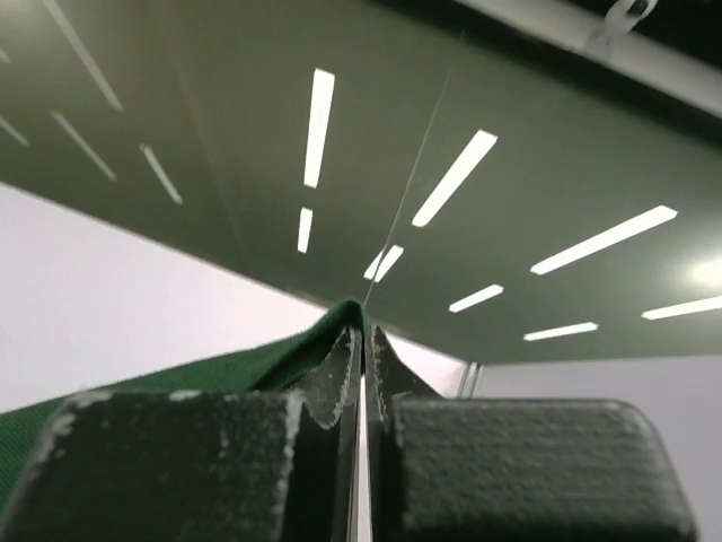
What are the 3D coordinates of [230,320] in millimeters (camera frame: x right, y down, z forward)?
(-238, 80, 773)

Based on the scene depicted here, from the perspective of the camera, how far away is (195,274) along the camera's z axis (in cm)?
78.1

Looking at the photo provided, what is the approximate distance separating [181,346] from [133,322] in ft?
0.285

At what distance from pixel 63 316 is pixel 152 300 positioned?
13.6 centimetres

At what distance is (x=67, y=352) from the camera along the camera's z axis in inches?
27.48

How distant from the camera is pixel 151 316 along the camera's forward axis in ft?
2.428

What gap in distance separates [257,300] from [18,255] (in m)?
0.394

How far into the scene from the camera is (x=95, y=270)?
2.428 feet

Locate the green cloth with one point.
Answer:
[169,384]

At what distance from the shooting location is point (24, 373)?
26.79 inches

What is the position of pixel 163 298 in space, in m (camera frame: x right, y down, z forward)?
(-0.349, 0.042, 0.754)

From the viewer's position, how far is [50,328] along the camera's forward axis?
0.702 metres

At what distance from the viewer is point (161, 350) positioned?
728 millimetres

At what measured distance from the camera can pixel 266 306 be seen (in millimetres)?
797

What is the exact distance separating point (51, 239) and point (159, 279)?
0.188m
